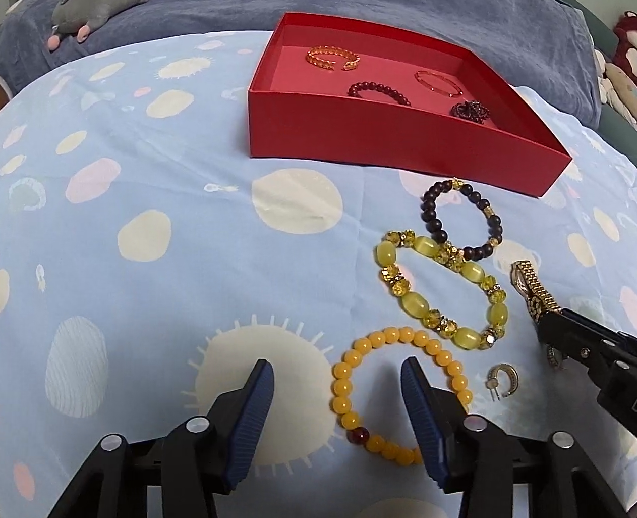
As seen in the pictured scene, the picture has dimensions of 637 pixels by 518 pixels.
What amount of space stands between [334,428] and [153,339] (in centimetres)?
8.8

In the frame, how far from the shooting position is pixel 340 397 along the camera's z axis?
0.116 m

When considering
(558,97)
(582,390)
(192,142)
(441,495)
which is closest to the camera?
(441,495)

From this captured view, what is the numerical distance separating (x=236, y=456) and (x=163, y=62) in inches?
15.74

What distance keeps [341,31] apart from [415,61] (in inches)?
4.09

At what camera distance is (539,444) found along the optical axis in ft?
0.195

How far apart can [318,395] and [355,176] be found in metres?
0.132

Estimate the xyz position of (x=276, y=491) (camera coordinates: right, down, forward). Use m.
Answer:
(-0.018, 0.089, 0.094)

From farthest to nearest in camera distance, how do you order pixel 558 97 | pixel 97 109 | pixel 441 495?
pixel 558 97 > pixel 97 109 > pixel 441 495

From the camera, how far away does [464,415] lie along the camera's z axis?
7.5cm

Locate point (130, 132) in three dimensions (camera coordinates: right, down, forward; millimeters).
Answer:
(-152, -105, 203)

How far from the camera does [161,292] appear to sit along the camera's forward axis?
13.5 centimetres

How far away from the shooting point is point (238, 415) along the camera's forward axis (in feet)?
0.258

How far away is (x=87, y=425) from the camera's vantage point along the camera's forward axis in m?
0.094

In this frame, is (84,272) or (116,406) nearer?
(116,406)

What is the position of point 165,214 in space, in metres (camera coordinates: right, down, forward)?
(-0.087, -0.026, 0.160)

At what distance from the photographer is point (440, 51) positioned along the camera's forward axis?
12.38 inches

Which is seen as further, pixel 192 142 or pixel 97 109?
pixel 97 109

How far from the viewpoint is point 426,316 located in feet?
0.464

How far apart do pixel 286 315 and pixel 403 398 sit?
6.2 centimetres

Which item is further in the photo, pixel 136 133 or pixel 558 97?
pixel 558 97

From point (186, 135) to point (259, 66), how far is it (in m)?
0.073

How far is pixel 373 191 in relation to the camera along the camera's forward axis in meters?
0.186
